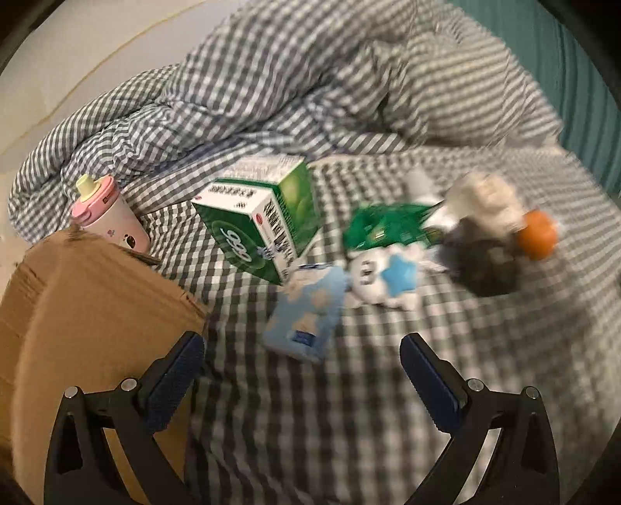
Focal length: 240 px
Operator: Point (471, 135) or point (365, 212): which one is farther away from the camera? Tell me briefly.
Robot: Point (471, 135), it's more distant.
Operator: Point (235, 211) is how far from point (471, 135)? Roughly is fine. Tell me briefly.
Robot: Close to 37 cm.
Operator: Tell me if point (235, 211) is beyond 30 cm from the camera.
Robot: No
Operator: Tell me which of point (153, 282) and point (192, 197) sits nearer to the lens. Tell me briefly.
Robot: The closer one is point (153, 282).
